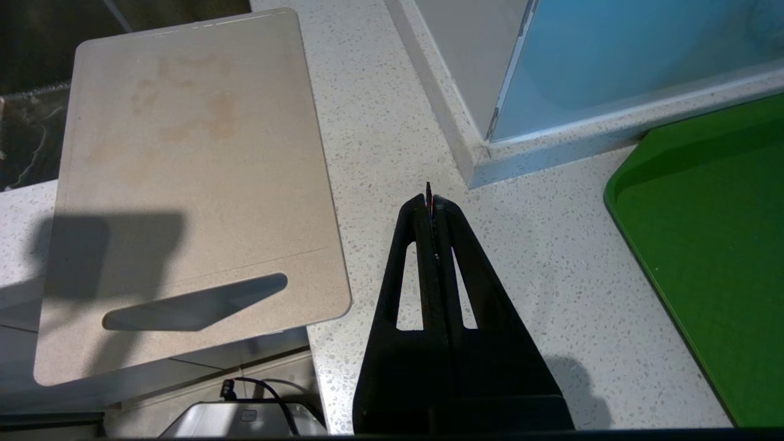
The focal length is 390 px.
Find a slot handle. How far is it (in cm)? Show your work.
Pixel: (196, 303)
Opposite edges: (112, 330), (278, 292)
Span in pixels = sqrt((278 - 112)^2 + (330 - 292)^2) = 170 px
Real span: about 13.3 cm
Distance = focal length * real span / span in pixels = 390 * 13.3 / 170 = 30.5 cm
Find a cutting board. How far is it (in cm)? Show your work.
Pixel: (184, 171)
Opposite edges: (54, 216), (324, 163)
Span in pixels = sqrt((324 - 54)^2 + (216 - 163)^2) = 275 px
Real span: about 24.3 cm
Distance = focal length * real span / span in pixels = 390 * 24.3 / 275 = 34.5 cm
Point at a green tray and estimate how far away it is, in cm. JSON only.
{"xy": [710, 245], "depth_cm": 33.8}
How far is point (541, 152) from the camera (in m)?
0.347
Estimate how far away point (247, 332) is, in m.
0.305
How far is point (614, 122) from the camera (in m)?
0.351
